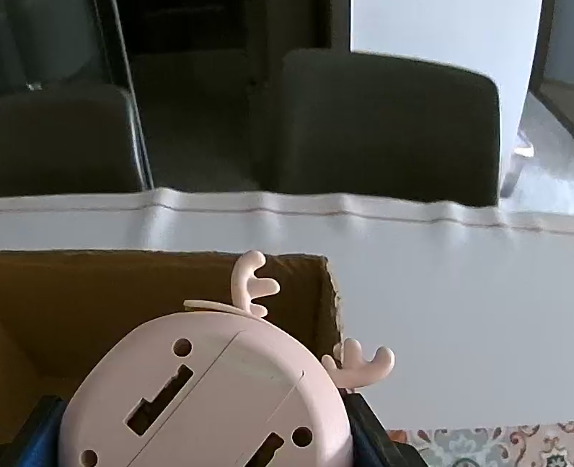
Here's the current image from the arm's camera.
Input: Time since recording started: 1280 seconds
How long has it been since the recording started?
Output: It has been 1280 seconds since the recording started.
Input: Determine the additional camera distance of the spot at pixel (262, 183) over the spot at pixel (500, 8).
Output: 68 centimetres
Input: How far back from the lens is the spot at pixel (430, 149)?
Output: 67 centimetres
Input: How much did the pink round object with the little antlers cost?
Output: I can't tell its price from the photo.
Input: Relative to the camera, is the pink round gadget seen at (205, 452) nearer than the spot at pixel (502, 80)? True or false?
Output: true
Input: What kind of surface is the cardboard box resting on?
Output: It appears to be on a table with a white covering.
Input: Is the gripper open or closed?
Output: Can't tell, it's mostly hidden
